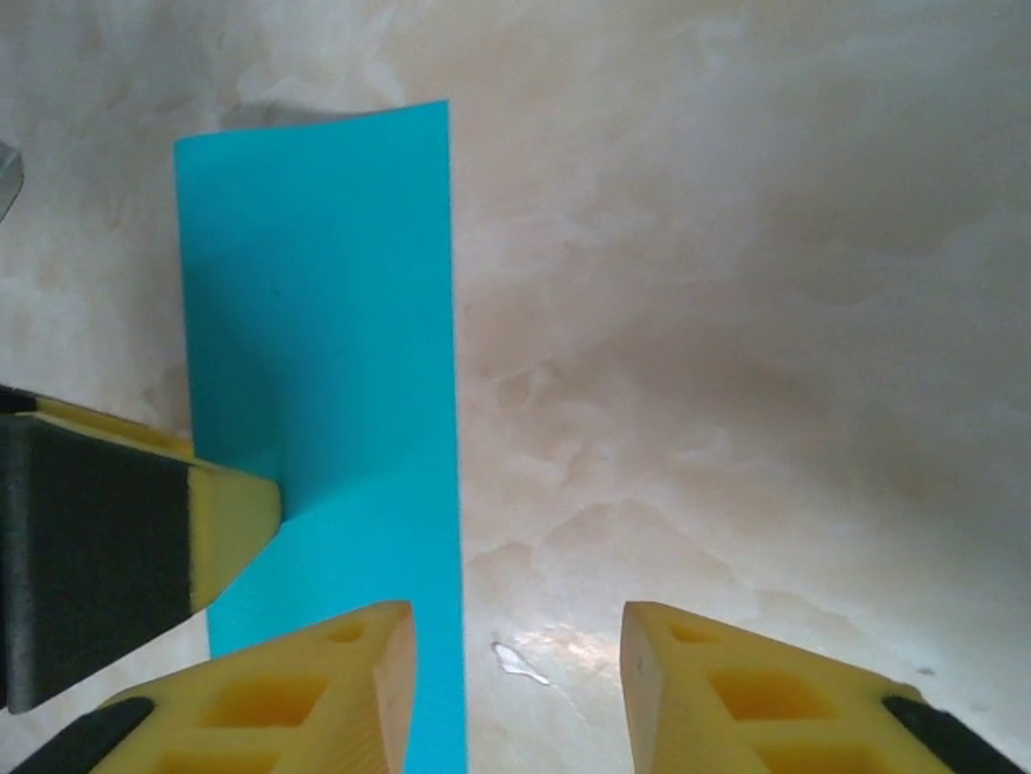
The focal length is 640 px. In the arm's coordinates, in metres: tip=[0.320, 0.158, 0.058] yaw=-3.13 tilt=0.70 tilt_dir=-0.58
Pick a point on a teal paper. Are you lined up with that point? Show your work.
Teal paper: pixel (316, 226)
Going straight down, the gripper lands at: (651, 546)
Offset right in the image ≈ -0.101 m
Offset up in the image ≈ 0.076 m
Image right, in the arm's axes = (cos(yaw), sin(yaw)) = (cos(-3.13), sin(-3.13)) = (-1.000, -0.012)
Image up, in the arm's axes = (-sin(yaw), cos(yaw)) = (0.012, -1.000)
Move = offset right · image right + offset up · image up = -0.101 · (-1.000, -0.012) + 0.076 · (0.012, -1.000) = (0.102, -0.075) m
Target = tip + move = (0.320, 0.158) + (0.102, -0.075) = (0.422, 0.083) m
Length of the move = √(0.102² + (-0.075)²) = 0.127 m
Lined up (within 0.02 m)? 0.127 ≥ 0.02, so no
